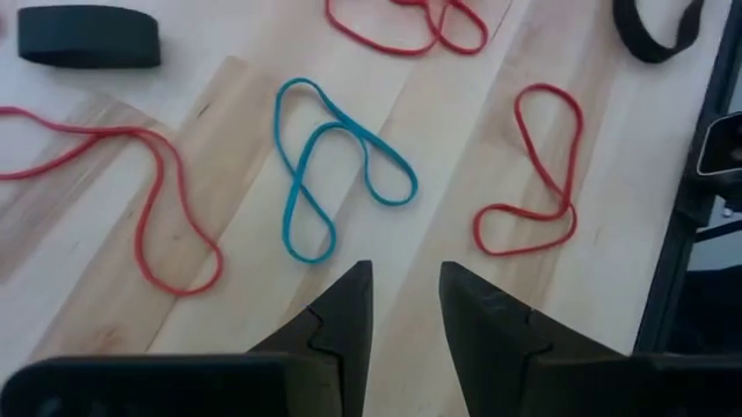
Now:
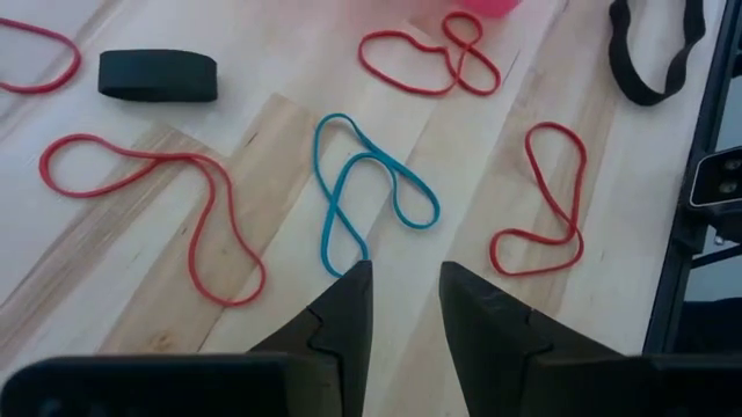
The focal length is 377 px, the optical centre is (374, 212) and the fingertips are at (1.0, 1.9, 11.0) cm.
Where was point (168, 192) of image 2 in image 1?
[110, 172]
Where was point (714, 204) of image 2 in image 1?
[724, 172]
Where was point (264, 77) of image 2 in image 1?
[217, 36]
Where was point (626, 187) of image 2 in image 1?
[627, 155]
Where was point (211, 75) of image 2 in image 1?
[152, 37]
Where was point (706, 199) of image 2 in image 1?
[715, 168]
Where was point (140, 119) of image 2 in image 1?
[74, 89]
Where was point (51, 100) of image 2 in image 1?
out of view
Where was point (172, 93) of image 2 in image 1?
[107, 58]
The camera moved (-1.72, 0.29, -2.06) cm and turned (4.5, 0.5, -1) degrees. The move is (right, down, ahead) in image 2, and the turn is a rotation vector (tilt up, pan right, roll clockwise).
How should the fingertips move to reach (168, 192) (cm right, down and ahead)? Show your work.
Same point in image 1: (110, 172)
Lens distortion: small
With the camera's turn undone = (110, 172) rotated by (-4.5, -0.5, 1) degrees = (107, 197)
Shift in x = 107 - 168 = -61 px
Pixels from centre = 107 - 374 = -267 px
Depth = (focal length * move right - pixels from centre * move ahead) / shift = (377 * (-1.72) - (-267) * (-2.06)) / (-61) = (-648.44 - 550.02) / (-61) = -1198.46 / (-61) = 19.6 cm
Right of the camera = (x - centre x) * depth / focal length = (168 - 374) * 19.6 / 377 = -10.7 cm
Down from the camera = (y - centre y) * depth / focal length = (192 - 212) * 19.6 / 377 = -1.0 cm
Offset = (right, down, depth) - fingertips = (-10.7, -1.0, 19.6) - (1.0, 1.9, 11.0) = (-11.7, -2.9, 8.6) cm
Between the fingers? no
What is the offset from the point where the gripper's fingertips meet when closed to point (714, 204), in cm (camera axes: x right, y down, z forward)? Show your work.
Same point in image 1: (724, 172)
Lens distortion: small
With the camera's turn undone = (724, 172) rotated by (-4.5, -0.5, 1) degrees = (717, 208)
Shift in y = 208 - 204 = 4 px, too small to triangulate
Estimated depth ~ 23.9 cm
Right of the camera ~ 21.9 cm
Down from the camera ~ -0.5 cm
Offset = (right, down, depth) - fingertips = (21.9, -0.5, 23.9) - (1.0, 1.9, 11.0) = (20.9, -2.4, 12.9) cm
Between the fingers? no
